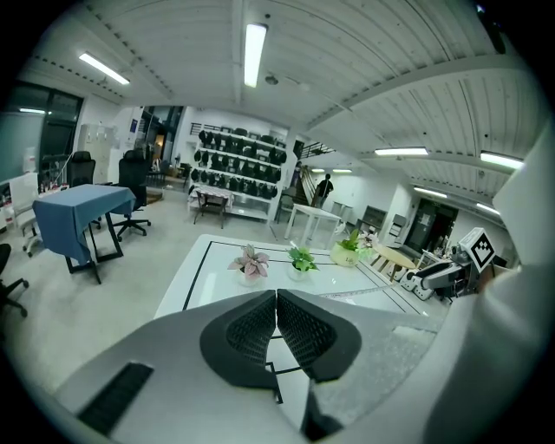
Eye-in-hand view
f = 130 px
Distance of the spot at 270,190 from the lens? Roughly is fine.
3.1 m
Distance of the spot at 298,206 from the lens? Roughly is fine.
2.5 m
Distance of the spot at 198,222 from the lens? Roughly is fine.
2.4 m
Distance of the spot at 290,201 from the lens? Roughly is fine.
3.9 m
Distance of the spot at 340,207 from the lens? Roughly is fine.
5.3 m
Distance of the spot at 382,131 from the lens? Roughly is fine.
2.1 m
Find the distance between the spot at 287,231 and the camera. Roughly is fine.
2.7 m
